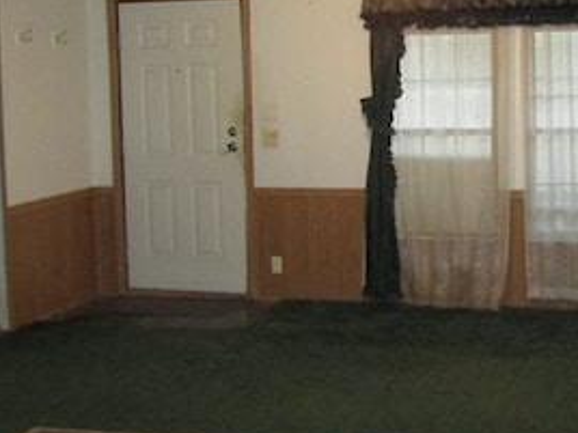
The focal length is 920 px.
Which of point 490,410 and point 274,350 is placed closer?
point 490,410

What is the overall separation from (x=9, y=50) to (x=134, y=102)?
102cm

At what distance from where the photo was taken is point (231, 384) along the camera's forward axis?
4572mm

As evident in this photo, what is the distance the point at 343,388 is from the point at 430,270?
153 centimetres

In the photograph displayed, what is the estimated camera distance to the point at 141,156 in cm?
636

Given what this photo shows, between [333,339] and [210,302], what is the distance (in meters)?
1.25

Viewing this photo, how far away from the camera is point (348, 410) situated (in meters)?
4.16

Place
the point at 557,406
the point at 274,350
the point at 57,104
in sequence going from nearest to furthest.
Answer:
the point at 557,406 → the point at 274,350 → the point at 57,104

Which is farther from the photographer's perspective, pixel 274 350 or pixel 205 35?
pixel 205 35

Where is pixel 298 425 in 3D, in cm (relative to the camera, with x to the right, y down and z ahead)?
(5, 88, 402)

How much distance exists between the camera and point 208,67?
6.12 meters

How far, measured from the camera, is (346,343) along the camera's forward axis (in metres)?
5.12

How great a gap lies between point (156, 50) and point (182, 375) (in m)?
2.45

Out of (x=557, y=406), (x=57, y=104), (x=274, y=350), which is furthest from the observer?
(x=57, y=104)

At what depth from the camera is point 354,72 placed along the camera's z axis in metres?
5.78

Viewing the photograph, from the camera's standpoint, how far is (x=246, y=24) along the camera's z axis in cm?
595

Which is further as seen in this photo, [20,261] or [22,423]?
[20,261]

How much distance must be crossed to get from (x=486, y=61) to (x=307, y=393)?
7.55 ft

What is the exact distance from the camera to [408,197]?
18.7 feet

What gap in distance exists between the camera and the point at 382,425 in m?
3.97

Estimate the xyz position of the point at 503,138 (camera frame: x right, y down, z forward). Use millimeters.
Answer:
(1300, -468, 5456)

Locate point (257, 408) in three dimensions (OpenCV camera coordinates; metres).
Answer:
(-0.13, 0.85, 4.25)

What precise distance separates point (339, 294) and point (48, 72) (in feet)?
7.63
